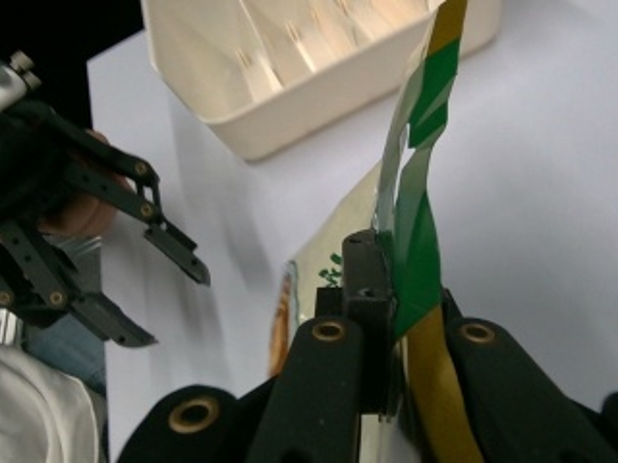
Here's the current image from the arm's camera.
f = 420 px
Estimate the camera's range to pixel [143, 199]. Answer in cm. About 21.9 cm
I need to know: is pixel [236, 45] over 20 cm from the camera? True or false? True
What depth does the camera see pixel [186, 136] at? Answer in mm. About 368 mm
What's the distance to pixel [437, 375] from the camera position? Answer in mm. About 64 mm
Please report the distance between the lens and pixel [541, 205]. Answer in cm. About 21.6 cm
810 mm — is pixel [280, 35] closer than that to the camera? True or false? True
